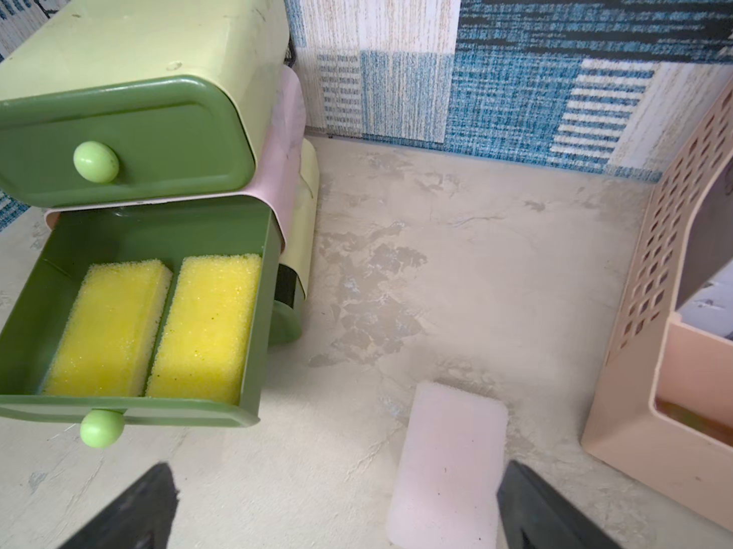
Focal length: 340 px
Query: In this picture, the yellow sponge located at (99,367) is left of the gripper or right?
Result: Left.
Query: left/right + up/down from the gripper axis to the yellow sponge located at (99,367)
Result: Left 0.186 metres, then down 0.072 metres.
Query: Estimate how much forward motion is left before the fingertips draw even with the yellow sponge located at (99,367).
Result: Approximately 0.147 metres.
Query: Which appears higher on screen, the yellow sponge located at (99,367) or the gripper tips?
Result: The yellow sponge located at (99,367).
